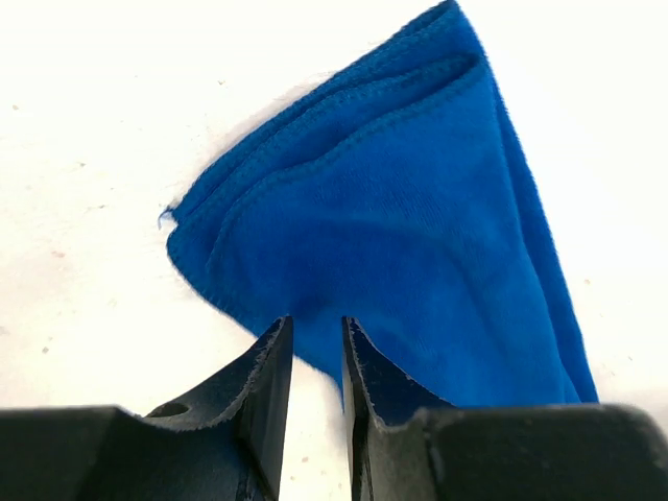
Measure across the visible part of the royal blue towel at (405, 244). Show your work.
Real size ≈ 14.8 cm
Edge pixels: (229, 312), (536, 194)
Apparent size = √((536 − 229)² + (312 − 194)²) = 329 px
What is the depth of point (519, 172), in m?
0.176
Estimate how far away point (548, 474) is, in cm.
3.0
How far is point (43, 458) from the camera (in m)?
0.031
